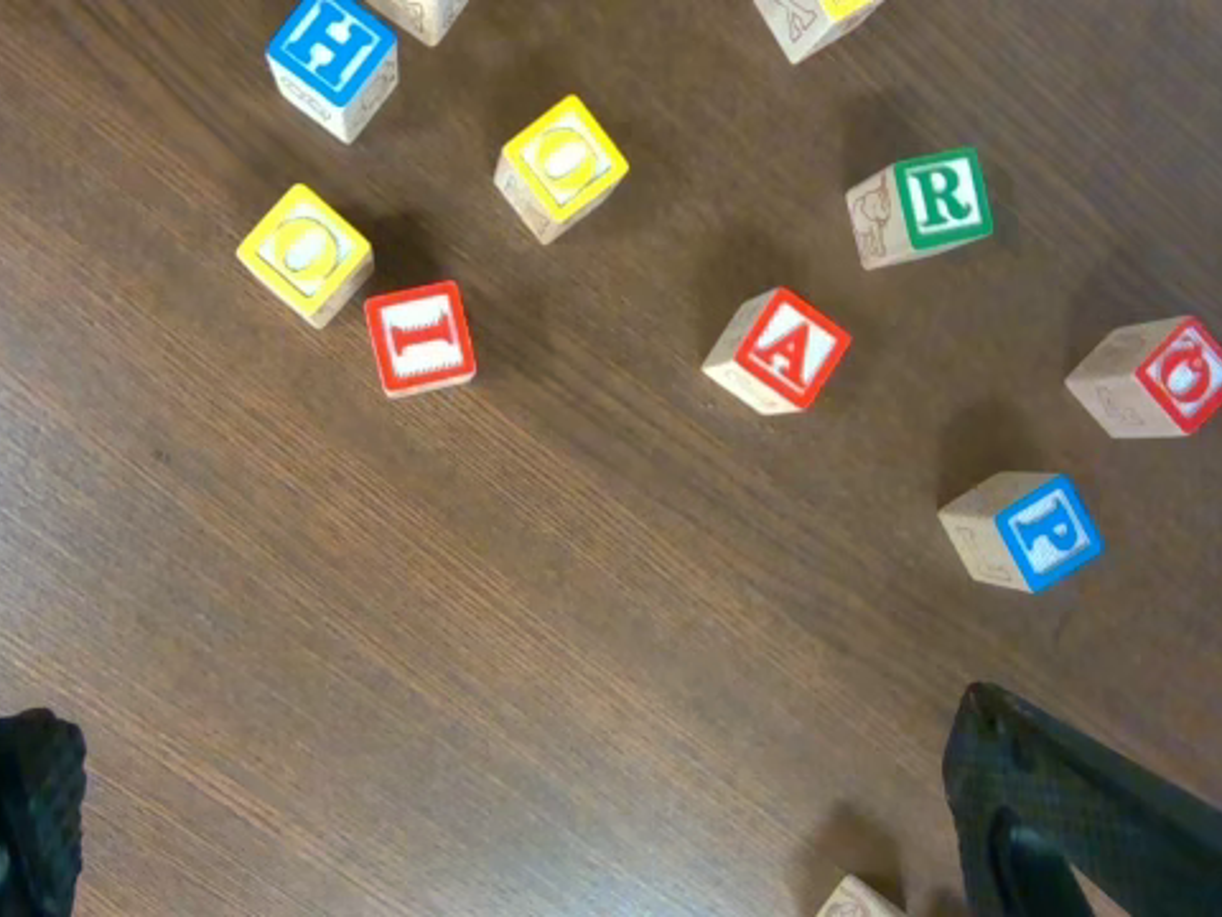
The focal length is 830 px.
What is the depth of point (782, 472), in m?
0.298
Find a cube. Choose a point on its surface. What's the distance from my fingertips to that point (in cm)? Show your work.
Where the fingertips would meet: pixel (482, 752), depth ≈ 9.5 cm
Cube: pixel (1159, 378), depth ≈ 27.7 cm
Ahead = object depth − fingertip depth = 27.7 − 9.5 = 18.2 cm
Right of the fingertips ≈ 22.8 cm
Down from the fingertips ≈ -6.1 cm
Distance = √(ahead² + right² + down²) = √(18.2² + 22.8² + (-6.1)²) = 29.8 cm
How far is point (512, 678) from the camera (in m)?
0.291
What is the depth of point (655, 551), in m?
0.295
